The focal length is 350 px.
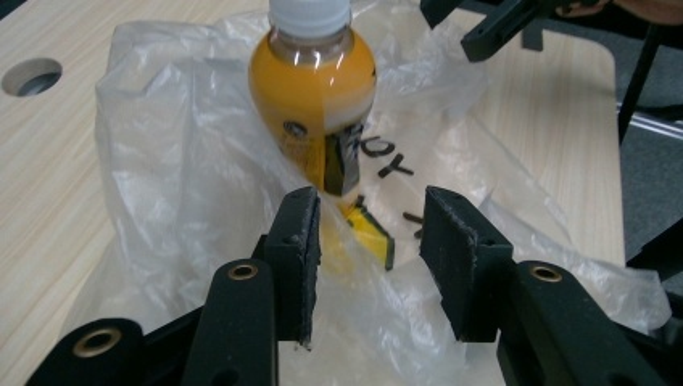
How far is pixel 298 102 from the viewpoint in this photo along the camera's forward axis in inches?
5.67

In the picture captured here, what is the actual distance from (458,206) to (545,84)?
31.3 centimetres

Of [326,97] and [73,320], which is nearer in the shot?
[326,97]

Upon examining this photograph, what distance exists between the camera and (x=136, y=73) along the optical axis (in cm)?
18.2

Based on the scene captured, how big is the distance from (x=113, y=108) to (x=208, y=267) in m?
0.09

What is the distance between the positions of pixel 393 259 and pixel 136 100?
177 millimetres

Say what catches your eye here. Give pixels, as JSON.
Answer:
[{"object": "clear plastic bag", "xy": [184, 211]}]

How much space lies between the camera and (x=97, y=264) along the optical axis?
9.29 inches

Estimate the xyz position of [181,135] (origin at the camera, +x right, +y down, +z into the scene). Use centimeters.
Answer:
(-7.6, -2.7, 16.4)

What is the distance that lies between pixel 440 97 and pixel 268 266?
0.25 m

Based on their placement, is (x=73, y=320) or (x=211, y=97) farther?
(x=73, y=320)

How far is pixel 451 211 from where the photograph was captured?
0.288 feet

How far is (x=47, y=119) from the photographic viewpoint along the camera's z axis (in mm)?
293

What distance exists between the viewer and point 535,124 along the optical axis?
31.0cm

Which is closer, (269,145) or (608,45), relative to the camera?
(269,145)

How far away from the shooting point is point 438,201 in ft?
0.31

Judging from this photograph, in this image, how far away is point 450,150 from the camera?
28.6 cm

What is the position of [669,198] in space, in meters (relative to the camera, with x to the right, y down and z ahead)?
(0.963, 0.016, 1.020)
